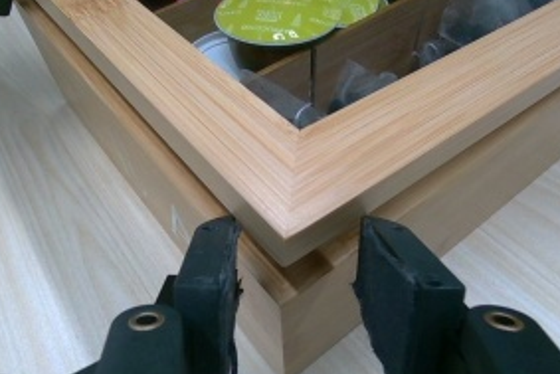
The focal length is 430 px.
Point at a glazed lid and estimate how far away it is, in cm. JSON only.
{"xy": [274, 16], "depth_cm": 17.5}
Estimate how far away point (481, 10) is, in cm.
18.2
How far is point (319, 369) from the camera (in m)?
0.17
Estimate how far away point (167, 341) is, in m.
0.06
